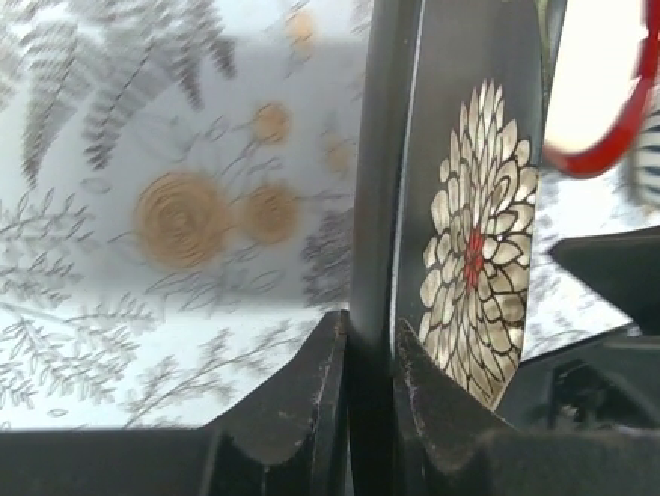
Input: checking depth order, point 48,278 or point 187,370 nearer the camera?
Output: Point 48,278.
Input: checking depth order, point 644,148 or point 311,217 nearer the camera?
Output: Point 311,217.
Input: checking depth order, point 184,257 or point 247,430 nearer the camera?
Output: Point 247,430.
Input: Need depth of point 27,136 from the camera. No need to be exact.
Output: About 20 centimetres.
